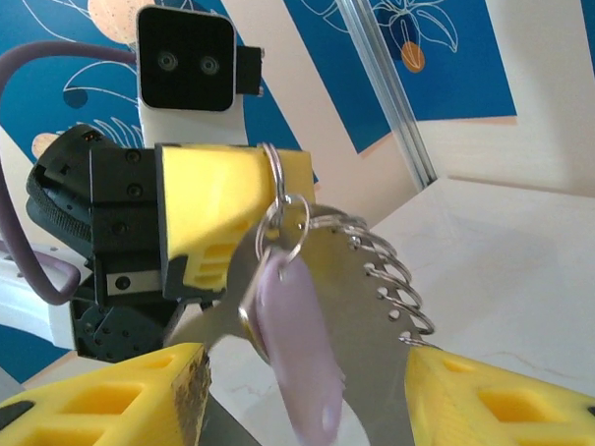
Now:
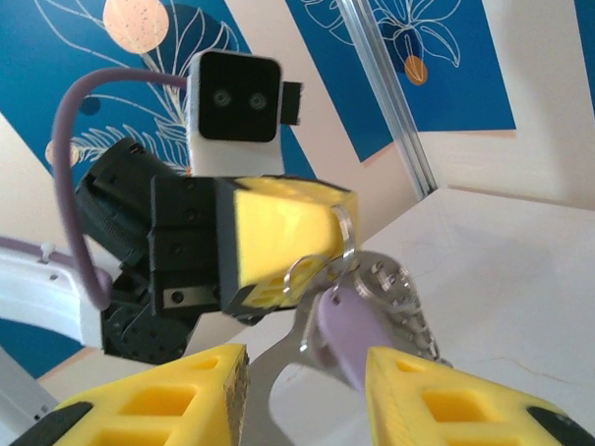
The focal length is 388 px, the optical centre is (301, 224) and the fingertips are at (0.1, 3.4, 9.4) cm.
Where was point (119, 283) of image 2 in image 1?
[88, 281]
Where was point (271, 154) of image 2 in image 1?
[234, 129]
